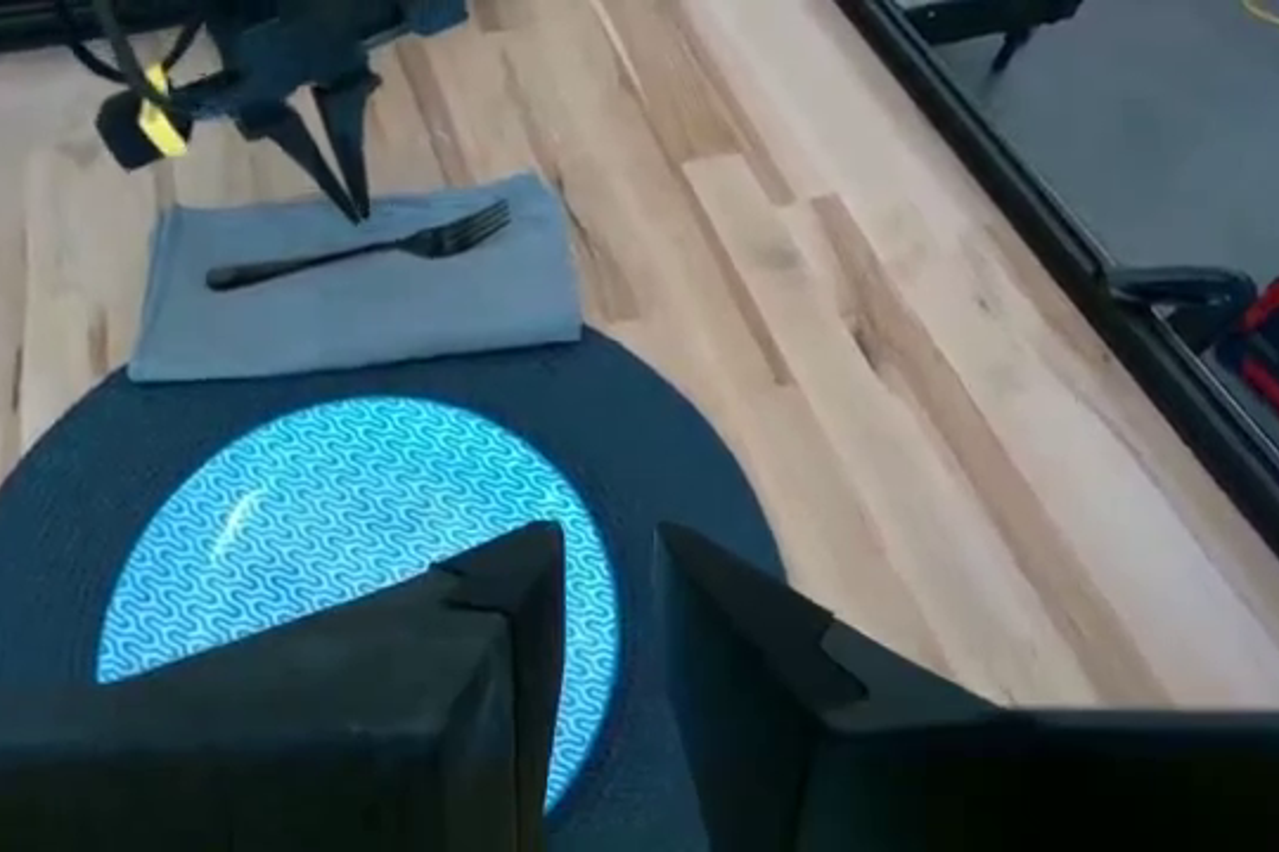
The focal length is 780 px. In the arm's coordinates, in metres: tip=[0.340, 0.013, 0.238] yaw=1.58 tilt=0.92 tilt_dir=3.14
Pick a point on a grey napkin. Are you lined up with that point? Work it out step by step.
Grey napkin: pixel (432, 311)
Going straight down, the gripper lands at: (561, 792)
Offset right in the picture: about -0.069 m
Offset up in the picture: about 0.238 m
Picture right, in the arm's axes = (cos(yaw), sin(yaw)) = (cos(1.58), sin(1.58)) = (-0.009, 1.000)
Picture up, in the arm's axes = (-sin(yaw), cos(yaw)) = (-1.000, -0.009)
Move = offset right * picture right + offset up * picture up = -0.069 * (-0.009, 1.000) + 0.238 * (-1.000, -0.009) = (-0.237, -0.071) m
New position = tip + move = (0.340, 0.013) + (-0.237, -0.071) = (0.103, -0.058) m
Length of the move = sqrt((-0.237)^2 + (-0.071)^2) = 0.247 m
Lined up (within 0.02 m)? 0.247 >= 0.02, so no
